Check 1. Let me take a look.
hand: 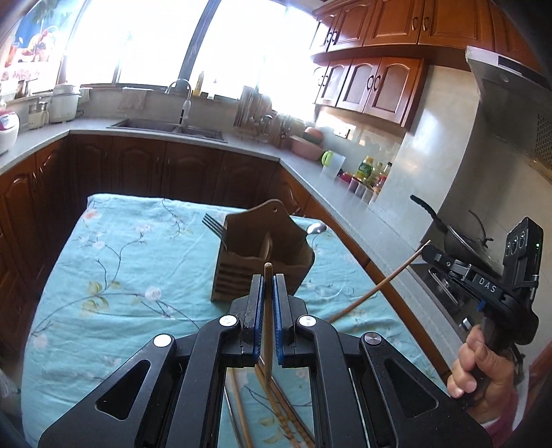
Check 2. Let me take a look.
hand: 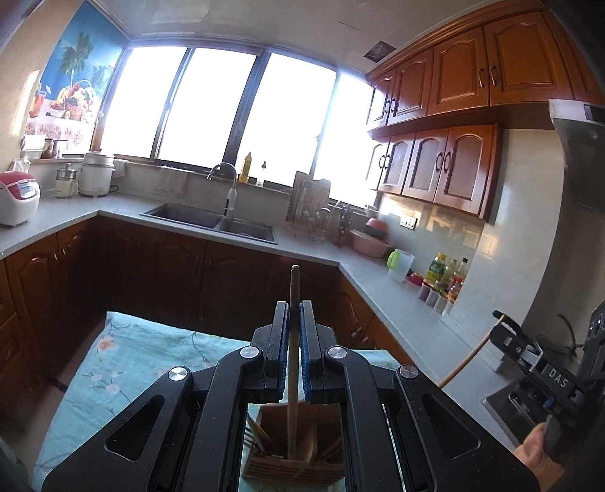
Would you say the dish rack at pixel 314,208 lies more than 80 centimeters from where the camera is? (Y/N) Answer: Y
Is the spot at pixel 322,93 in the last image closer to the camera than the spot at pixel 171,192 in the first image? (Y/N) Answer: N
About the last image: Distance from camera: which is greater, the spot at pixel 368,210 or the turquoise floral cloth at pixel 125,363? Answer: spot at pixel 368,210
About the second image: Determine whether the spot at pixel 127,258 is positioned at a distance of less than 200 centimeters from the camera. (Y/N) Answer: Y
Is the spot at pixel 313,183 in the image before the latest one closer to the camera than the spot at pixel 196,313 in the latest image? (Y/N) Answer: Y
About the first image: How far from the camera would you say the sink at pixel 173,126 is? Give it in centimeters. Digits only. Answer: 134.0
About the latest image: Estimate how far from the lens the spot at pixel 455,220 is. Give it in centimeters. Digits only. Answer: 108.0
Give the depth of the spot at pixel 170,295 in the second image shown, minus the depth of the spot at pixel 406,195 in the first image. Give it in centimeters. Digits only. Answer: 38.6
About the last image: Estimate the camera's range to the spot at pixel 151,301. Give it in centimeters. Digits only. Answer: 117.6
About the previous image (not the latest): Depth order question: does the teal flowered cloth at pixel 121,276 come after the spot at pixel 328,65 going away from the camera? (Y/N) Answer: N
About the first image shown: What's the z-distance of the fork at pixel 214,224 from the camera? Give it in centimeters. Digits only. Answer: 27.9
